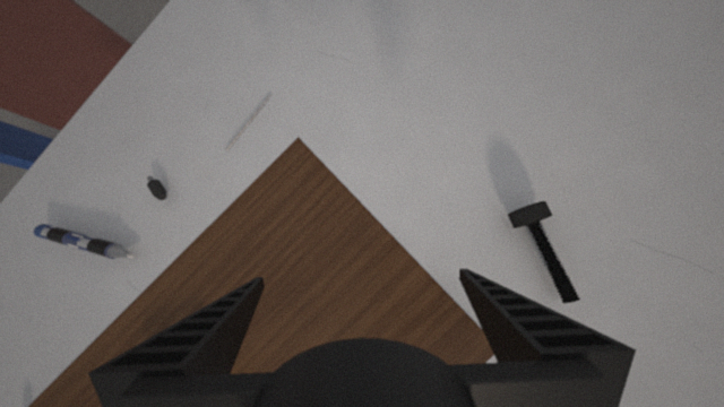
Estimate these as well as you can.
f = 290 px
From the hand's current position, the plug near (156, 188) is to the left.
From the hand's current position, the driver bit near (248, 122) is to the left.
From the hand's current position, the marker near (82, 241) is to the left.
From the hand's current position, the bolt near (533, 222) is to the right.
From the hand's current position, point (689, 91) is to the right.
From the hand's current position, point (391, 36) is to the right.
